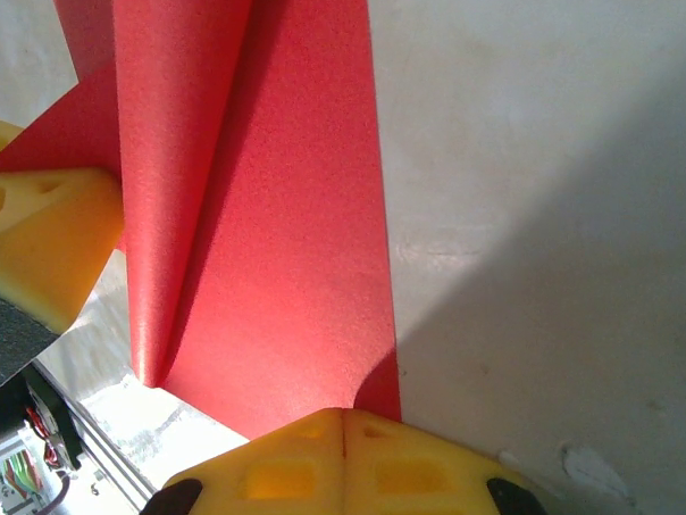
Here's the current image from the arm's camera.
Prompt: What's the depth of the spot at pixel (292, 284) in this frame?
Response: 3.5 in

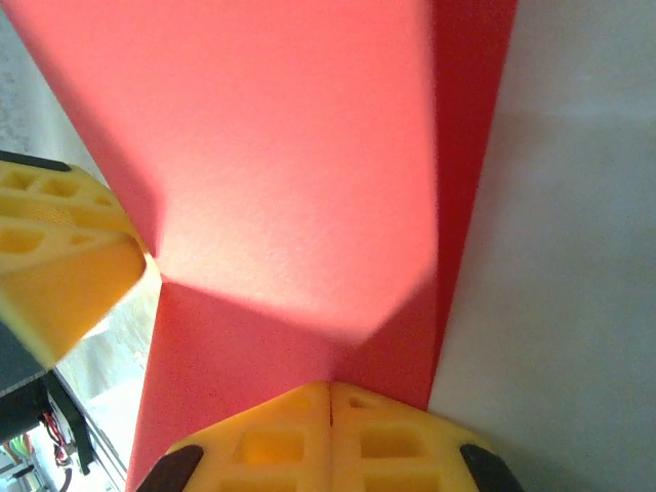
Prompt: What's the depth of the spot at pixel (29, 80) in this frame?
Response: 7.0 in

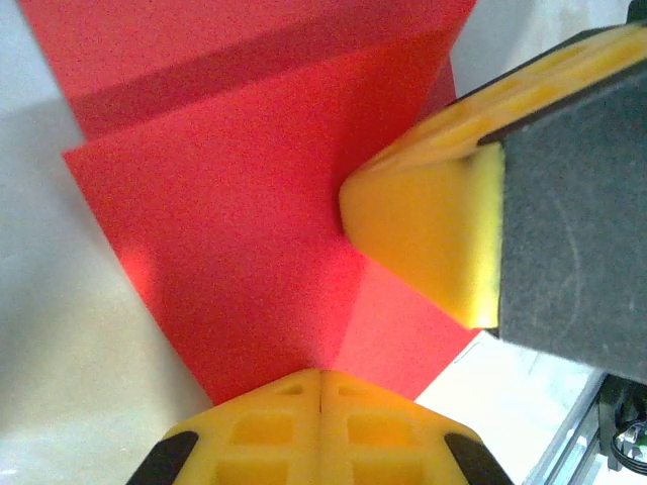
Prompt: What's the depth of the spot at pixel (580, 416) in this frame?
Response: 9.0 in

